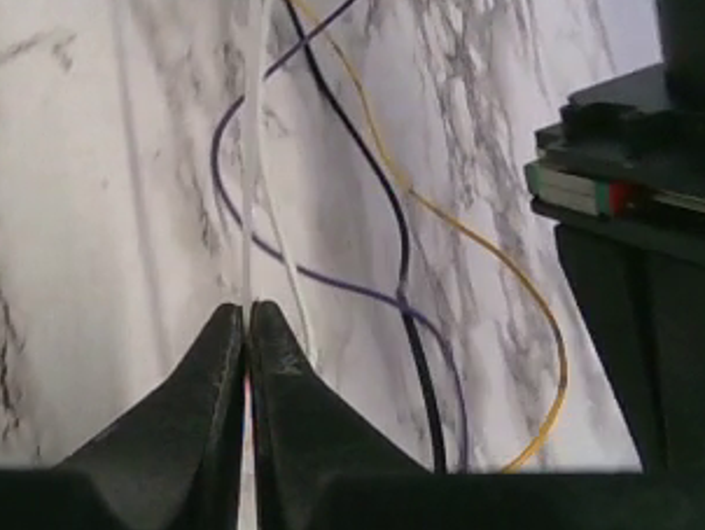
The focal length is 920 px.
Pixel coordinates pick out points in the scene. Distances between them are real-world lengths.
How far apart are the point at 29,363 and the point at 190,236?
64 millimetres

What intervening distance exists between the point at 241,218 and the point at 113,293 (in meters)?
0.06

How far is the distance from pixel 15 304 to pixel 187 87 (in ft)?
0.30

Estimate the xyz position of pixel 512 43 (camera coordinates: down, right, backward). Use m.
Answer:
(-0.123, 0.088, -0.512)

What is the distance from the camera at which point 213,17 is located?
0.27 meters

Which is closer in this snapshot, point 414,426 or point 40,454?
point 40,454

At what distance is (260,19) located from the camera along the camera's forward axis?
29.0 cm

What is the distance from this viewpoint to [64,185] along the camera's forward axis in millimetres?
203

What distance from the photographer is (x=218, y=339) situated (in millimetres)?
126

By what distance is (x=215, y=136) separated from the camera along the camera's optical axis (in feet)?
0.84

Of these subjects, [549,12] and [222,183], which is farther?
[549,12]

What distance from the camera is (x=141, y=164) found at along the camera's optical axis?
8.92 inches

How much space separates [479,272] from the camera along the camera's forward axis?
399mm

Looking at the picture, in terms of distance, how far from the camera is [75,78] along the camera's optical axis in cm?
21.3

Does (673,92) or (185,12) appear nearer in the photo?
(673,92)

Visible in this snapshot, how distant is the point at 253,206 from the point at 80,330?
7.9cm

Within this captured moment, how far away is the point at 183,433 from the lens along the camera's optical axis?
0.297 feet

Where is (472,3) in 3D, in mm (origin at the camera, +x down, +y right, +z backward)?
(-134, 61, -469)

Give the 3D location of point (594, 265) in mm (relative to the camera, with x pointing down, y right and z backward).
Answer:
(0, 50, -197)

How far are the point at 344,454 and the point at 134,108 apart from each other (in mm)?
163

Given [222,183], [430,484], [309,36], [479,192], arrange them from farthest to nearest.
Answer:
[479,192]
[309,36]
[222,183]
[430,484]

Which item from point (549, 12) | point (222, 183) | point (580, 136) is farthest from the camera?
point (549, 12)
